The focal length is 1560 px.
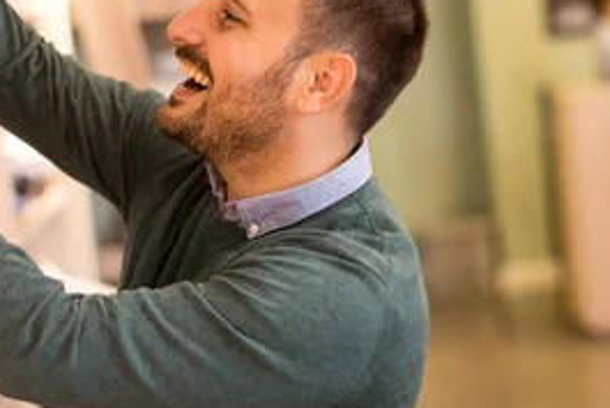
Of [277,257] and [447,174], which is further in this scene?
[447,174]

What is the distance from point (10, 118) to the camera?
1892mm

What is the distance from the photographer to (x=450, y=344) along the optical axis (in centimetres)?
706

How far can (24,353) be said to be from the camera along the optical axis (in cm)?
142

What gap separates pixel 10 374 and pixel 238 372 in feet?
0.71

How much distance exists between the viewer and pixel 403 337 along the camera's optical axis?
1.65 metres

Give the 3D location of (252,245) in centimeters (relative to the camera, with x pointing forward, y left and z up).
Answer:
(165, 6, -4)

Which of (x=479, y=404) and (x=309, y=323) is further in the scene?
(x=479, y=404)

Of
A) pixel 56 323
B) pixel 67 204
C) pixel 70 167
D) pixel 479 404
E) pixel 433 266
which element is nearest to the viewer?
pixel 56 323

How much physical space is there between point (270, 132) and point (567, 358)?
16.7ft

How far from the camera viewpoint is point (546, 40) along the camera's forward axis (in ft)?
27.4

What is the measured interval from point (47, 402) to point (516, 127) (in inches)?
280

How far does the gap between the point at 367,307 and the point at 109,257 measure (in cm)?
260

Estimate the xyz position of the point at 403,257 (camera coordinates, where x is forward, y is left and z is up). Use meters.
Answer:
(1.68, -0.11, -0.06)

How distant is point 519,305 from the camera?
7.96 metres

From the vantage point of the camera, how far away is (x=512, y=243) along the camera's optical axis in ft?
28.0

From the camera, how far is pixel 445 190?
29.3 feet

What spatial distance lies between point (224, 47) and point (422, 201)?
7.28 metres

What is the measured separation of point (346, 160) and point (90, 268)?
1890mm

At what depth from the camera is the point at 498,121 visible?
8.38 m

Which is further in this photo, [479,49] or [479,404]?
[479,49]

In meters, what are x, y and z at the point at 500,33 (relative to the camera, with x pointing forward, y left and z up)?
(8.35, -1.05, 0.91)

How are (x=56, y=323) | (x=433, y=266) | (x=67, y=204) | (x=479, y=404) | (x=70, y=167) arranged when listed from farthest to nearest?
1. (x=433, y=266)
2. (x=479, y=404)
3. (x=67, y=204)
4. (x=70, y=167)
5. (x=56, y=323)
